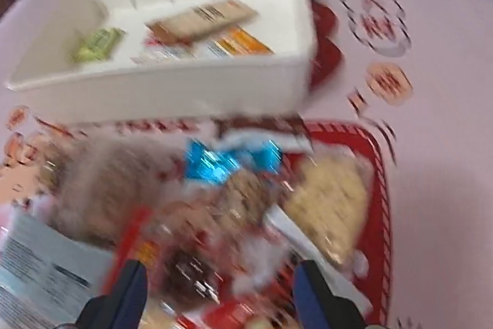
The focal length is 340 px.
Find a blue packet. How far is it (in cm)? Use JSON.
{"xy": [211, 166], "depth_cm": 28.2}
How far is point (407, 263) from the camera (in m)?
0.237
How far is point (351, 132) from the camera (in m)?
0.302
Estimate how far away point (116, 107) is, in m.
0.326
